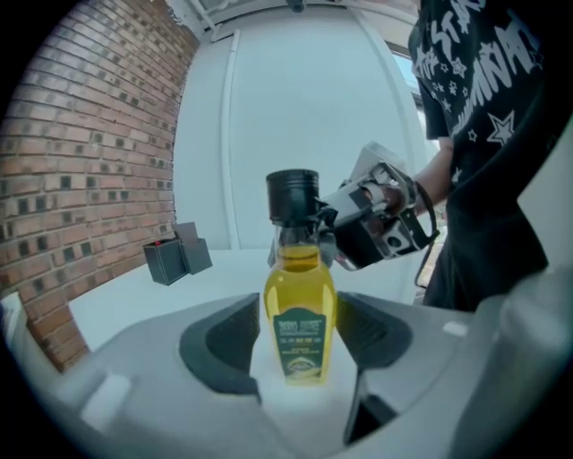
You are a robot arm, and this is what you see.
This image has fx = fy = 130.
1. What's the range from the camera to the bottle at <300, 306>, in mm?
Close to 68 millimetres.
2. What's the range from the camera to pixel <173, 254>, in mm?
Close to 311 millimetres.
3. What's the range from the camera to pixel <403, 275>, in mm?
Close to 278 millimetres.
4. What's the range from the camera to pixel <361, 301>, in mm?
Close to 69 millimetres.
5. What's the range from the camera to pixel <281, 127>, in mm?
Close to 535 millimetres.
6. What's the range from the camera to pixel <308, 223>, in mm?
Close to 74 millimetres.
